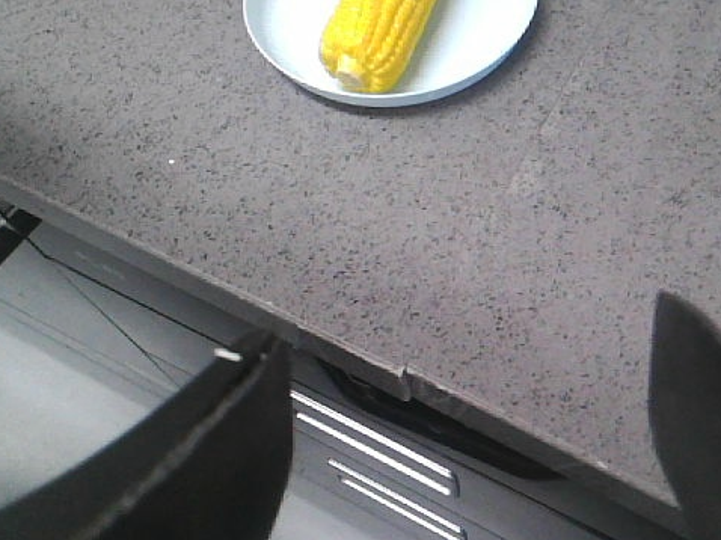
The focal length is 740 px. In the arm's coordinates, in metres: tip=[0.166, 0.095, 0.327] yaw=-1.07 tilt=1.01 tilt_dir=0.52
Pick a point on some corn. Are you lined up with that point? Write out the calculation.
Corn: pixel (376, 26)
Going straight down, the gripper lands: below the image
Error right in the image ≈ -0.057 m
Error up in the image ≈ 0.267 m
Image right, in the arm's axes = (cos(yaw), sin(yaw)) = (cos(-1.07), sin(-1.07)) = (0.480, -0.877)
Image up, in the arm's axes = (-sin(yaw), cos(yaw)) = (0.877, 0.480)
Move = error right × image right + error up × image up = -0.057 × (0.480, -0.877) + 0.267 × (0.877, 0.480) = (0.207, 0.178) m
Goal = tip + move = (0.166, 0.095) + (0.207, 0.178) = (0.373, 0.273) m
Distance to move = √(0.207² + 0.178²) = 0.273 m
Lined up (within 0.02 m)? 0.273 ≥ 0.02, so no
